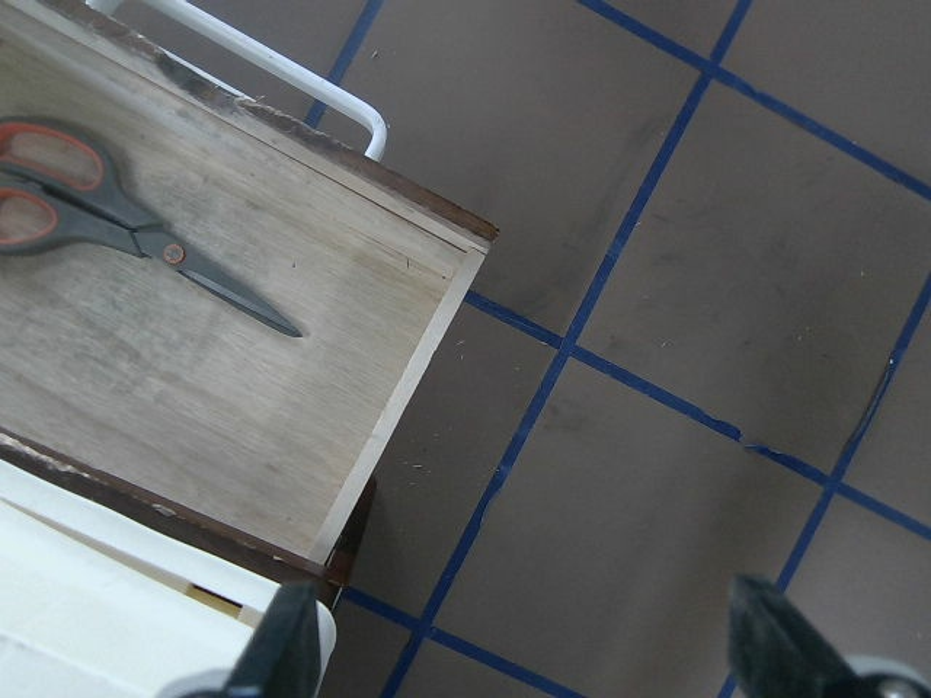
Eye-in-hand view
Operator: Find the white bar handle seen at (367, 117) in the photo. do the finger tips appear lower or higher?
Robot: lower
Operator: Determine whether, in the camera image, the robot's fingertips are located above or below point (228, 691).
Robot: above
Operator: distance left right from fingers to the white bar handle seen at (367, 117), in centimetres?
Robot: 6.8 centimetres to the left
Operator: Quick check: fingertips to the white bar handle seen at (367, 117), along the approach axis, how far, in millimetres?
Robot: about 217 millimetres
